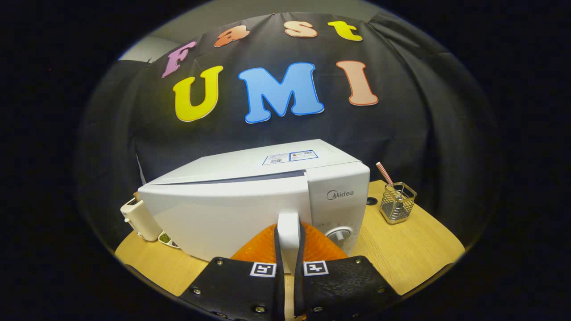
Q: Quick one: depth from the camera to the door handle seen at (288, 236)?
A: 11.6 centimeters
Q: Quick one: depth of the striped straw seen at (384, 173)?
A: 33.8 centimeters
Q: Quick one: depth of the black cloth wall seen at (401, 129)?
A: 49.0 centimeters
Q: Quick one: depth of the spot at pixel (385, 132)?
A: 52.6 centimeters
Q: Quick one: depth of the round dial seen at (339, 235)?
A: 16.4 centimeters
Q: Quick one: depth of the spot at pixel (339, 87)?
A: 50.3 centimeters
